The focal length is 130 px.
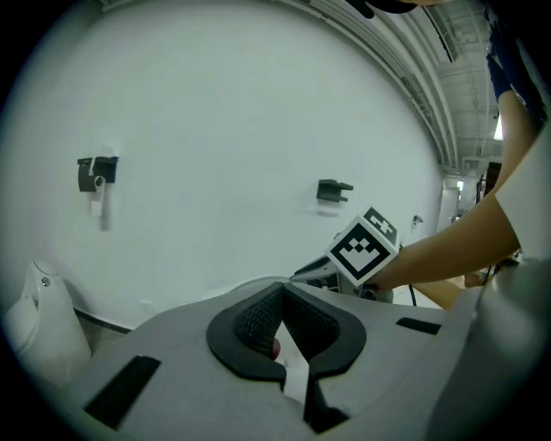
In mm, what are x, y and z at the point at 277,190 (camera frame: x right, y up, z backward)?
(-6, 131, -579)

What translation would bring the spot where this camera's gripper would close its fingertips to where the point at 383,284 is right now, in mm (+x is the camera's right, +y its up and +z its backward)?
(138, -38, -33)

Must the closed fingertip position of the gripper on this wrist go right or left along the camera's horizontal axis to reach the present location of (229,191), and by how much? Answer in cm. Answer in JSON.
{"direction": "left", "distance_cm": 21.1}

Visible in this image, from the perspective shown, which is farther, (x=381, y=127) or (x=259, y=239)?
(x=381, y=127)

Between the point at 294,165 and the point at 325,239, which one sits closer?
the point at 294,165

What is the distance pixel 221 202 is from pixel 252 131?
1.079 feet

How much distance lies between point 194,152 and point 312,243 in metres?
0.71

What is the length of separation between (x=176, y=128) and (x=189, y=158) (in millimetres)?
144

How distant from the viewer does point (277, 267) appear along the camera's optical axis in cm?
66.5

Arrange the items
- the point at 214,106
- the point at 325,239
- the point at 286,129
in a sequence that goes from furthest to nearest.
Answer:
the point at 325,239 → the point at 286,129 → the point at 214,106

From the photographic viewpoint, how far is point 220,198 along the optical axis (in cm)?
50.2

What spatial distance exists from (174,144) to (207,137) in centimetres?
13.4

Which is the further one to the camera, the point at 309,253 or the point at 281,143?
the point at 309,253

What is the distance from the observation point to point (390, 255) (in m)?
0.11

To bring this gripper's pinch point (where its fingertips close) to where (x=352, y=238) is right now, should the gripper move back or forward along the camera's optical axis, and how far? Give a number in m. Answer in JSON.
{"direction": "forward", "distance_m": 0.033}

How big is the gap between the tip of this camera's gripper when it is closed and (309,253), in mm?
648

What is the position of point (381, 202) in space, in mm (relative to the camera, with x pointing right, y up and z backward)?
(829, 137, -891)

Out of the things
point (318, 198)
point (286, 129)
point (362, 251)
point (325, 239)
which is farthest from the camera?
point (325, 239)

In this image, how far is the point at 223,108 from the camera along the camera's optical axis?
41.7 centimetres

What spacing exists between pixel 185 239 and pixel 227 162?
1.211ft

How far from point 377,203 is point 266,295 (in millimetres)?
1116

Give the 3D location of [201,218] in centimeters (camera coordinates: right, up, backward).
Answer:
(-32.0, 0.6, -48.9)

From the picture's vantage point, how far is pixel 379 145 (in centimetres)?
77.1

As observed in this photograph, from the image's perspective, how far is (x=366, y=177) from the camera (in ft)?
2.52

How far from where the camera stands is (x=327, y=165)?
642 mm

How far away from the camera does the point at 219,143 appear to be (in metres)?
0.45

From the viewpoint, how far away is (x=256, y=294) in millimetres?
87
